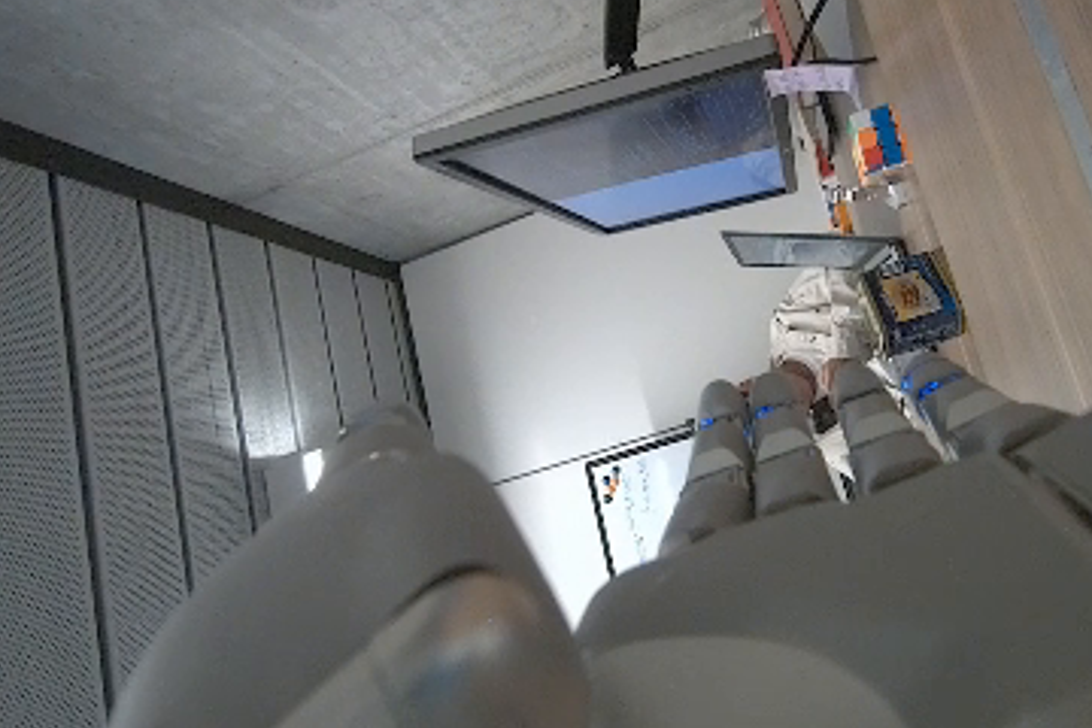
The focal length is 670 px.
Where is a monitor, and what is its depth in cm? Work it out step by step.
Pixel: (644, 150)
Edges: (484, 187), (787, 111)
Apparent size = sqrt((787 - 484)**2 + (187 - 111)**2) = 312 px
True size ~ 35.4 cm
Distance from the camera = focal length * true size / apparent size = 670 * 35.4 / 312 = 76.0 cm
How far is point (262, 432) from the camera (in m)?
1.802
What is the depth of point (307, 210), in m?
2.062
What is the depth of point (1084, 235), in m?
0.297
